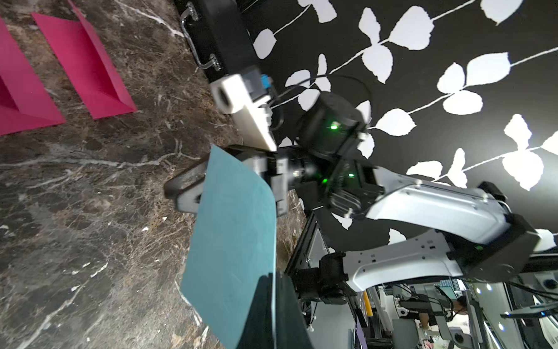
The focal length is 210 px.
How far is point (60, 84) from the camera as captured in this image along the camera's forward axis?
22.5 cm

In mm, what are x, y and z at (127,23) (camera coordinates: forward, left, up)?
(320, 240, 223)

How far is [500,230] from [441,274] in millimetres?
119

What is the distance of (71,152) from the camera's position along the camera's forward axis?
220mm

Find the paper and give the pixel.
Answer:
[233,237]

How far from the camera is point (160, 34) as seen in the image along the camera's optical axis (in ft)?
1.24

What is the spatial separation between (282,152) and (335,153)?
6.8 centimetres

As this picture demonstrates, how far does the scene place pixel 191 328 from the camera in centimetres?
28.3

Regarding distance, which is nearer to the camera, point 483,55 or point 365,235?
point 483,55

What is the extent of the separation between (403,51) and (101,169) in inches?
28.53

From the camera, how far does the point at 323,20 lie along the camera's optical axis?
0.63 meters

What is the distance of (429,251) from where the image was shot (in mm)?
361

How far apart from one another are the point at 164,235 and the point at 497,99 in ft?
2.65

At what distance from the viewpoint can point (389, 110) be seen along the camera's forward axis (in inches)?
25.00

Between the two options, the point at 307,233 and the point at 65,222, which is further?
the point at 307,233

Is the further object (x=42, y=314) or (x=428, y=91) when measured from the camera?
(x=428, y=91)

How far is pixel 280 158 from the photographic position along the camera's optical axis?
0.678 ft

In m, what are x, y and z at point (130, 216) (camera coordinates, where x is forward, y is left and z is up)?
(0.254, 0.180, -0.047)
